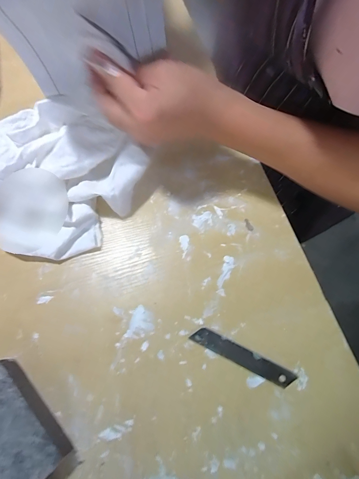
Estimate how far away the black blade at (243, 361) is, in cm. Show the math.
Endpoints: (194, 332), (292, 382)
Physical size ≈ 10.3 cm
Size in the image = √((292 − 194)² + (382 − 332)²) = 110 px
Focal length ≈ 260 px
Depth = focal length × physical size / size in the image = 260 × 10.3 / 110 = 24.3 cm
